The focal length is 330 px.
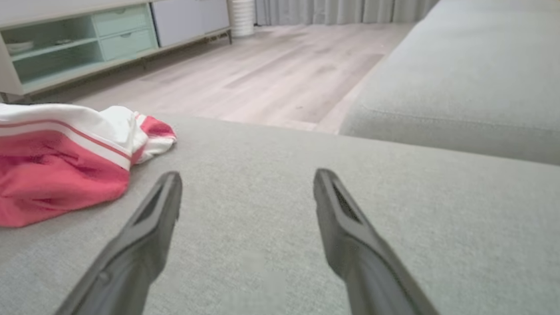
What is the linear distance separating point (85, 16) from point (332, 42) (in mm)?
1881

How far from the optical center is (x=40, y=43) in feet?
5.65

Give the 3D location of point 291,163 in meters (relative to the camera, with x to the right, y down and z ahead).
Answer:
(0.012, 0.006, 0.355)

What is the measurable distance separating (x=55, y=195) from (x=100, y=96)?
1.94 meters

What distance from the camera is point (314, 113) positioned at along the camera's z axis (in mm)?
1462

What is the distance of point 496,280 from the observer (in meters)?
0.21

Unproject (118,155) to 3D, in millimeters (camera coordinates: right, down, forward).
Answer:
(-163, -2, 314)

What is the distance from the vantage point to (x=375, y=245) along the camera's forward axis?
0.08 m

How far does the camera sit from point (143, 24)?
2.19 metres

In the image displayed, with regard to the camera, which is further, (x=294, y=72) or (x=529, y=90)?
(x=294, y=72)

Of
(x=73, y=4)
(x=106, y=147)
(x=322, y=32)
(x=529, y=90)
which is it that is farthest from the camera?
(x=322, y=32)

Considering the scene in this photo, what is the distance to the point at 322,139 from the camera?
0.42 meters

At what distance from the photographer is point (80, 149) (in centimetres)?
30.2

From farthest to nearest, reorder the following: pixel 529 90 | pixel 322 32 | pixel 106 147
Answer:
pixel 322 32 → pixel 529 90 → pixel 106 147

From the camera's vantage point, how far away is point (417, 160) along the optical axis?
35.5 cm

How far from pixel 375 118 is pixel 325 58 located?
1837 mm

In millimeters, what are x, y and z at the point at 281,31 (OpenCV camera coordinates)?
(13, -1376, 3584)

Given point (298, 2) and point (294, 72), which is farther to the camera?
point (298, 2)

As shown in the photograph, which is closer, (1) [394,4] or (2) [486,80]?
(2) [486,80]

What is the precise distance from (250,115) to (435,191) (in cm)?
124.0

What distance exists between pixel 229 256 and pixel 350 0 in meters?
3.81

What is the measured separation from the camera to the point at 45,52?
1688mm

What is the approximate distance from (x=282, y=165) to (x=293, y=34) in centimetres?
318.7
